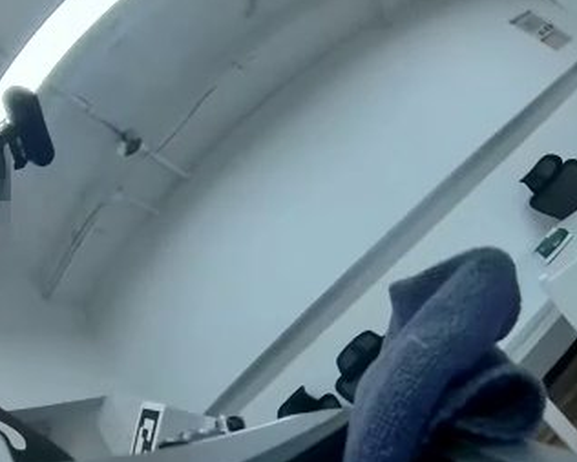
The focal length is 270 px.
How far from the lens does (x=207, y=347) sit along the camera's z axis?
1.848 meters

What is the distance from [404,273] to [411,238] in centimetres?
23.5

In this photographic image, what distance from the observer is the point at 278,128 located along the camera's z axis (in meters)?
2.161

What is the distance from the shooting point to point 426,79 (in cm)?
184.8

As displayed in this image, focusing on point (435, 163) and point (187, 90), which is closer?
point (435, 163)

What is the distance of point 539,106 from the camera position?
153.5cm

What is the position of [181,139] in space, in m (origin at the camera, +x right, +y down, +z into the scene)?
(-0.805, -0.676, 2.131)

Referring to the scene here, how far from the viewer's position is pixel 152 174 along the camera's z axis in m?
2.130

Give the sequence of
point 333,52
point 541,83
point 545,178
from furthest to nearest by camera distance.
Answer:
point 333,52 > point 541,83 > point 545,178

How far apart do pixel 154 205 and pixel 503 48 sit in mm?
3122

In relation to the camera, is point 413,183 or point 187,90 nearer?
point 413,183

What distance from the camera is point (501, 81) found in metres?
1.609

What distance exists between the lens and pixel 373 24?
225.2cm

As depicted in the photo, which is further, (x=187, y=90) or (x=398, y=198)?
(x=187, y=90)

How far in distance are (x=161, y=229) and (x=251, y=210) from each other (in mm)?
809

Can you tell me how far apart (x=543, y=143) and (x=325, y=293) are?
1.925 metres

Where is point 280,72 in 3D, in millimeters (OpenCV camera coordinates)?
(-122, -1277, 2214)

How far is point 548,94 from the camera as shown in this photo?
1.523 metres

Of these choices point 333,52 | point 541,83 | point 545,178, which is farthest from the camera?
point 333,52

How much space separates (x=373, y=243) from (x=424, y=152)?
0.713m

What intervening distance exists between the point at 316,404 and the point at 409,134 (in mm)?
1865

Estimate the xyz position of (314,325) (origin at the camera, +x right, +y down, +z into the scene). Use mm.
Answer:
(150, 605, 1717)

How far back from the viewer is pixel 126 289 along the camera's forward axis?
2281 mm
